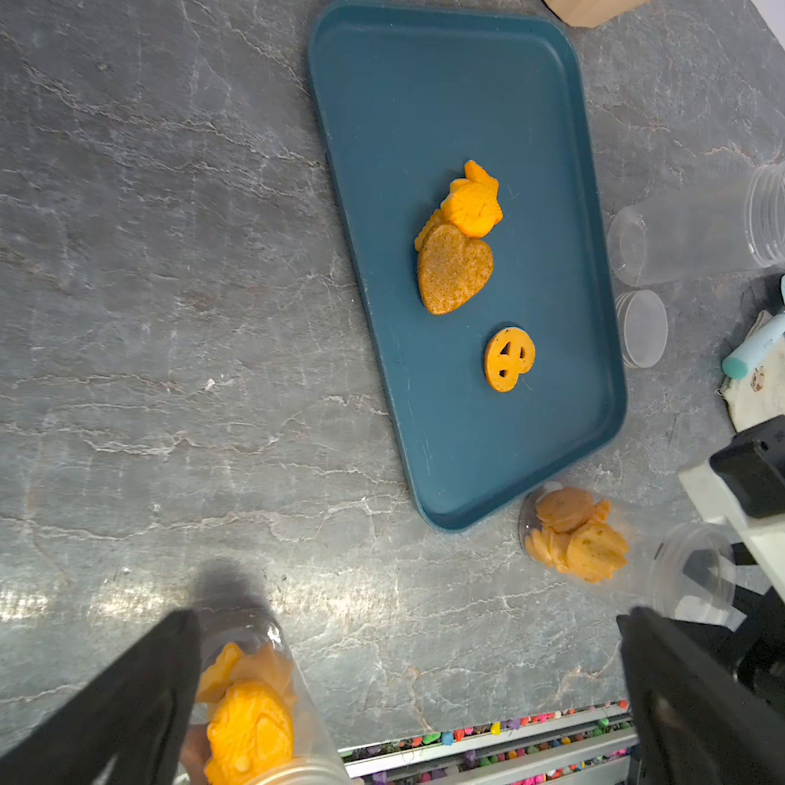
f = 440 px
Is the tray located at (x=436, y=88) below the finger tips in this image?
No.
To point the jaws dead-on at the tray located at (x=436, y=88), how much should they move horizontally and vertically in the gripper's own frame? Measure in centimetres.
Translate 2.4cm to the right and 12.1cm up.
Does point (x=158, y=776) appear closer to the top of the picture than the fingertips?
No.
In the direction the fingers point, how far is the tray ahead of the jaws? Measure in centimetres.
Estimated 27.2cm.
